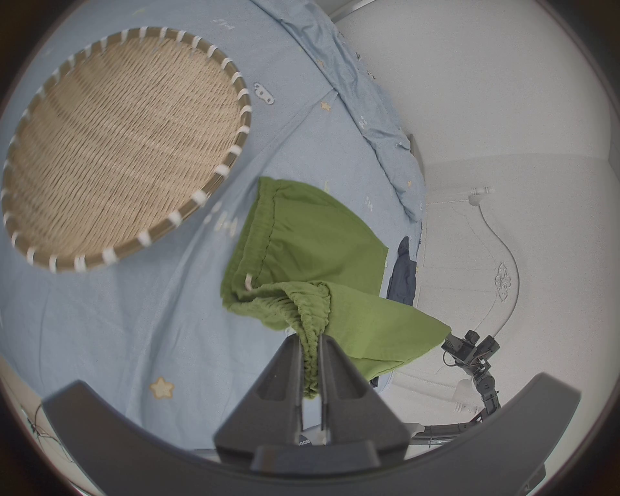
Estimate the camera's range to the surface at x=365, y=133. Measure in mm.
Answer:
481 millimeters
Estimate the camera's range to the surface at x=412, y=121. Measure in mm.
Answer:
1090 millimeters
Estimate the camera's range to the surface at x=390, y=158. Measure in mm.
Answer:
570 millimeters
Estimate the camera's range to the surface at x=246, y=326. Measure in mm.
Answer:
226 millimeters
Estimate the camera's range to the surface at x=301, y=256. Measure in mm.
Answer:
260 millimeters
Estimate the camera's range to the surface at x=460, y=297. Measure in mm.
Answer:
729 millimeters
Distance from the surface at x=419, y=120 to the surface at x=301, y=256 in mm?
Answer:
1668 millimeters
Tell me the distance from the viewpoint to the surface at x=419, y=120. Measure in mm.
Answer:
1053 millimeters
